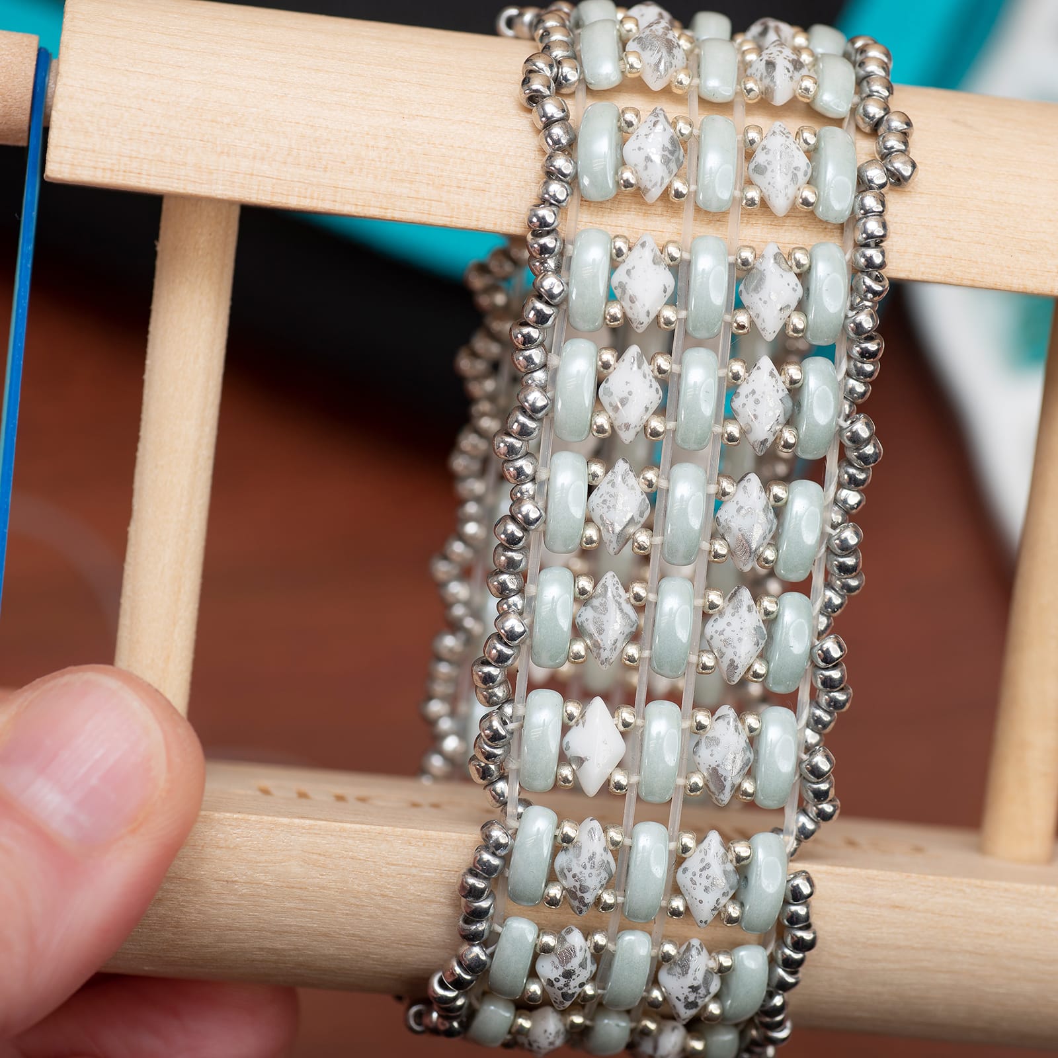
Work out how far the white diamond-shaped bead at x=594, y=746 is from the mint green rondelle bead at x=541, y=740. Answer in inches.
Just about 0.2 in.

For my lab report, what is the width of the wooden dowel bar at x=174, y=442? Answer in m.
I'd estimate 0.006 m.

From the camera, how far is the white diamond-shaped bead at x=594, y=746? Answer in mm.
Estimated at 143 mm.

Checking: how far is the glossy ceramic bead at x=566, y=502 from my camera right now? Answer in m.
Around 0.140 m.

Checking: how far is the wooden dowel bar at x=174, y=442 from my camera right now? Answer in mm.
143 mm from the camera.

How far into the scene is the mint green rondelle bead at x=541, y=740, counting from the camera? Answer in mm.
Roughly 142 mm.

